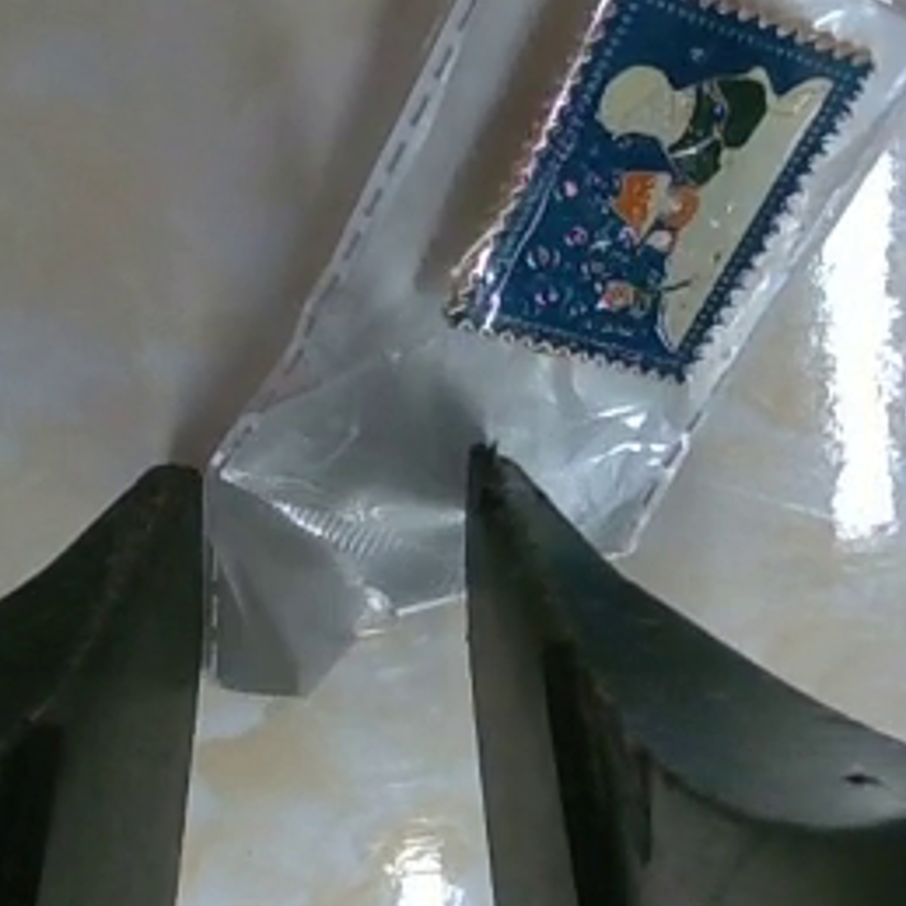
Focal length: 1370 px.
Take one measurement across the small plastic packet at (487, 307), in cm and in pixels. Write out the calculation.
Actual size ≈ 4.2 cm
Opposite edges: (348, 235), (696, 415)
Size in pixels = √((696 − 348)² + (415 − 235)²) = 392 px
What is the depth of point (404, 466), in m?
0.147
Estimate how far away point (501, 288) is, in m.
0.139
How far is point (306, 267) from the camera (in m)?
0.142
